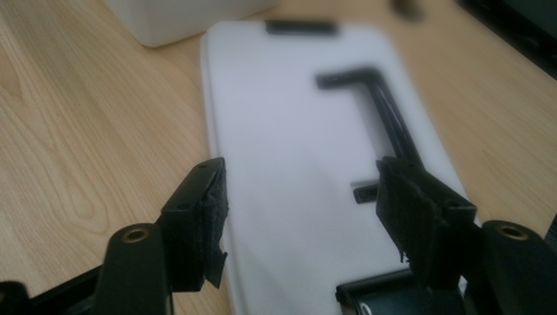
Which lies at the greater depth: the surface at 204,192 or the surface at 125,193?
surface at 125,193
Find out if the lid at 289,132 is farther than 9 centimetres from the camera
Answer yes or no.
yes
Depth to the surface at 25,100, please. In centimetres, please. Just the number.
19.6
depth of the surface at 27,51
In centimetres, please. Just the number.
21.4
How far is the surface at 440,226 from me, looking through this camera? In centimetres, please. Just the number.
7.0
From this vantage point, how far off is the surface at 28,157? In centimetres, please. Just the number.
18.1
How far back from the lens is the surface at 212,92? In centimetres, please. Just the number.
20.4
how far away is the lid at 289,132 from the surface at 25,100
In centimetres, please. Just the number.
18.4
